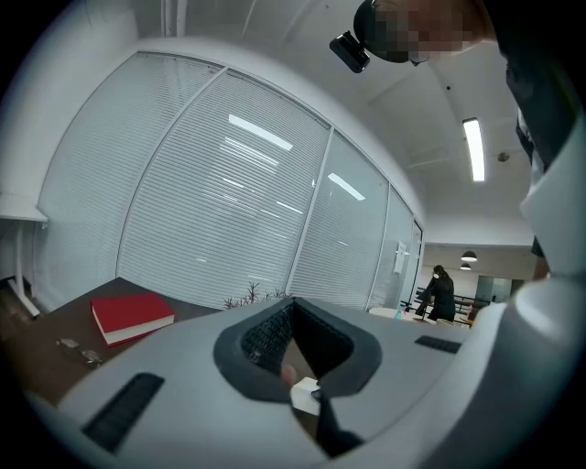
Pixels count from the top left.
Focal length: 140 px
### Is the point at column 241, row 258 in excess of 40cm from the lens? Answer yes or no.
Yes.

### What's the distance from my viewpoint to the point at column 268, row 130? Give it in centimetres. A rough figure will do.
Around 81cm.

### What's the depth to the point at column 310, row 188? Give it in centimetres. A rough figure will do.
About 97cm from the camera.

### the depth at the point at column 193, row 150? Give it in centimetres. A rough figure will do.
Maybe 61cm.

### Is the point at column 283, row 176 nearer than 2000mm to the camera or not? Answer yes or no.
Yes.

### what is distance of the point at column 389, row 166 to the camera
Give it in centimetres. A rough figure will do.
Estimated at 157cm.

